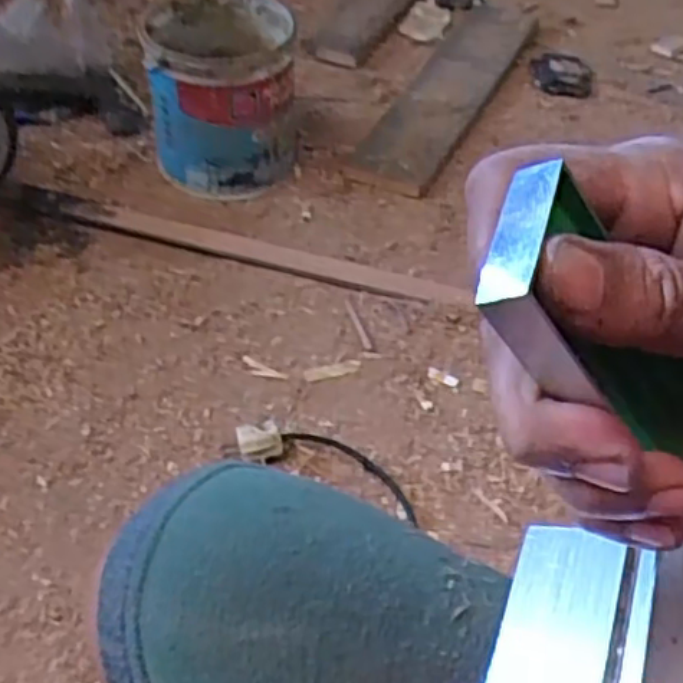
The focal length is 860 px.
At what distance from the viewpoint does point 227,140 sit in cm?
108.9

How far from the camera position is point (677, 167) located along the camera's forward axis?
19.5cm

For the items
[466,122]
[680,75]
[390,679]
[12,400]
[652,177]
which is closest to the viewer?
[652,177]

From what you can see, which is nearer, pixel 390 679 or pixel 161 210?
pixel 390 679

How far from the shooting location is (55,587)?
0.741 meters

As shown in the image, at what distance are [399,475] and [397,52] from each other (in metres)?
0.923

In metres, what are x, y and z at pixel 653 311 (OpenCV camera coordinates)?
(0.064, -0.006, 0.175)

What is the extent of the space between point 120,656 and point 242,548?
5.7cm

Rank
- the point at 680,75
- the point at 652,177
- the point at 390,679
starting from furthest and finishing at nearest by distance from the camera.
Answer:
the point at 680,75 > the point at 390,679 > the point at 652,177

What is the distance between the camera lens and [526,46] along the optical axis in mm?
1495

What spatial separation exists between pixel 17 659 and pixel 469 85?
1038mm

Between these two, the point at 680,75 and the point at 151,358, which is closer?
the point at 151,358

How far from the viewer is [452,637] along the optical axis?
29.8 cm

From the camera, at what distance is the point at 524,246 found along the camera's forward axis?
0.170 metres

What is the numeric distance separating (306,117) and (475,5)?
551 millimetres

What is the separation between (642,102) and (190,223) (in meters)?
0.776

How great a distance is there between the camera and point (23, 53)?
4.033 ft

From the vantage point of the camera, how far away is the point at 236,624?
0.974ft

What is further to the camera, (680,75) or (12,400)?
(680,75)

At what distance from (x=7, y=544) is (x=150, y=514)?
51.1cm

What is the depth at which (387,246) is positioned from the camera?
1.087m

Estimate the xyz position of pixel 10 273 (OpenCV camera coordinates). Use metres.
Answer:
(-0.391, -0.080, 1.027)

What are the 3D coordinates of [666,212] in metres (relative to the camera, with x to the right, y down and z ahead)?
(0.073, -0.029, 0.192)
